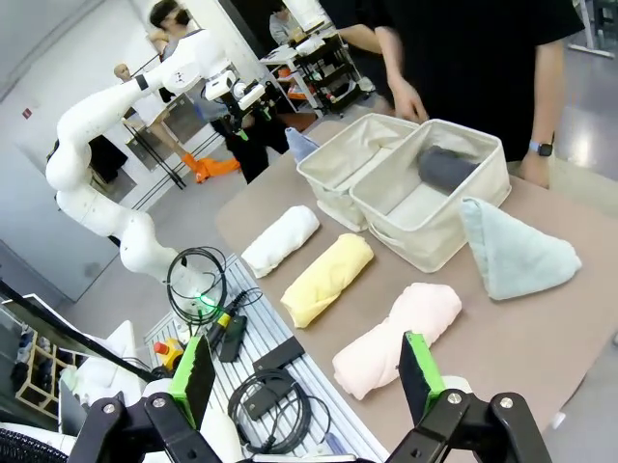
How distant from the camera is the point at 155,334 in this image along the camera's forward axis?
4.023ft

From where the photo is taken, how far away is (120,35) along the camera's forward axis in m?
3.255

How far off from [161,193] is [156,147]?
62.3 centimetres

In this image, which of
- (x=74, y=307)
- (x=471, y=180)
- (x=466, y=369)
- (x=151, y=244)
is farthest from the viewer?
(x=74, y=307)

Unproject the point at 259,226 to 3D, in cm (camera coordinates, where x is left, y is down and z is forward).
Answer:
(15.4, -4.0, 106.6)

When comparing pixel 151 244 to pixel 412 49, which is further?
pixel 151 244

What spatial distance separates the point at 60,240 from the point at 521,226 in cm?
462.7

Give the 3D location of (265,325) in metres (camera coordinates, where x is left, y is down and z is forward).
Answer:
(0.130, 0.252, 0.999)

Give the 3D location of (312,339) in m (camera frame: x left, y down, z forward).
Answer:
(-0.006, 0.206, 0.706)

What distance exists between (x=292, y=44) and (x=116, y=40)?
2.187 m

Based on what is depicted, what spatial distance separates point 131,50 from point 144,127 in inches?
39.59

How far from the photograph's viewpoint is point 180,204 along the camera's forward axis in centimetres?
388.9

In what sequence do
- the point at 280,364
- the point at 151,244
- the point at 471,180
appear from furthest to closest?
the point at 151,244 → the point at 280,364 → the point at 471,180

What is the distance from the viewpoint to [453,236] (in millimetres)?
624

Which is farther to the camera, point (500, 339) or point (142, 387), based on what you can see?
point (142, 387)

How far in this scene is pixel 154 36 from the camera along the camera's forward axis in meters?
3.142

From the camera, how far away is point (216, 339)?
1.030m

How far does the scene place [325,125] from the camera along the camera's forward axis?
4.220ft

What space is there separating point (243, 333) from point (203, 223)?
2447mm

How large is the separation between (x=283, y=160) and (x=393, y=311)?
0.845 metres

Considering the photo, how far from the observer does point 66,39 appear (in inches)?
114.98

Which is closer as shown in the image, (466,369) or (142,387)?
(466,369)

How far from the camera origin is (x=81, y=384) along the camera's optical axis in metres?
1.130
